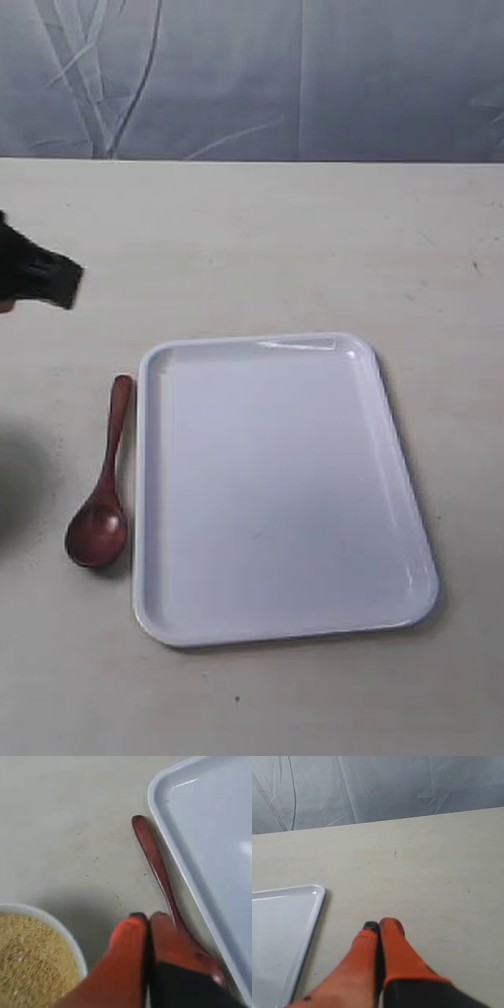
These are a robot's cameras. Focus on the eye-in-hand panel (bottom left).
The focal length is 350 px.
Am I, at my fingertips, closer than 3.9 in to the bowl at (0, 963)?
no
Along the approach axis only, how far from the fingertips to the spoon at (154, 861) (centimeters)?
17.5 cm
